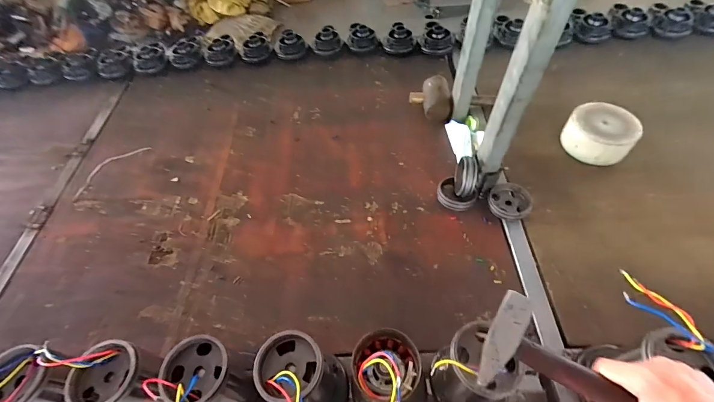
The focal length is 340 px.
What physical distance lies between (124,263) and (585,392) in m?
0.914

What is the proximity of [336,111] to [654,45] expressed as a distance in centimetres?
109.5

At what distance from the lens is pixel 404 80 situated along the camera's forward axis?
110.0cm

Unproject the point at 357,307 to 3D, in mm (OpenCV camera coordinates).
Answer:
(2, 214, 681)

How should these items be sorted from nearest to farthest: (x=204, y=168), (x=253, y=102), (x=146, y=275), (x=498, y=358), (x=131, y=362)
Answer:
(x=498, y=358), (x=131, y=362), (x=146, y=275), (x=204, y=168), (x=253, y=102)

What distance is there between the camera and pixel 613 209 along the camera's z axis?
2.569 ft

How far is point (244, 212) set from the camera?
2.789 feet

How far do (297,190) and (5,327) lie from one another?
684 millimetres

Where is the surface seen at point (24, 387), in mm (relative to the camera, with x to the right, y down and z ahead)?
(-452, 253, 458)

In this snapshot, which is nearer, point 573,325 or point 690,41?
point 573,325

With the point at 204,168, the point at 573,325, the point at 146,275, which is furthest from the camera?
the point at 204,168

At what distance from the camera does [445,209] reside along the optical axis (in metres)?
0.798

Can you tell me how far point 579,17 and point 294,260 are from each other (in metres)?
1.236

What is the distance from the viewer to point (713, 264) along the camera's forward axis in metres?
0.687

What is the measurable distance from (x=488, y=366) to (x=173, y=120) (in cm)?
114.6

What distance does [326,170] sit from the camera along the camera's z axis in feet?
2.980

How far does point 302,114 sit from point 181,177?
390 millimetres

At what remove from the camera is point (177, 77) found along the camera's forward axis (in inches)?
47.99

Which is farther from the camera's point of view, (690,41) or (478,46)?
(690,41)

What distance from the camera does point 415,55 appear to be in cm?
118.6

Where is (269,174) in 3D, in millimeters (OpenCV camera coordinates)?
(-239, -73, 922)

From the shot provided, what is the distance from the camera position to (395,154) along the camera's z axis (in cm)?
92.4
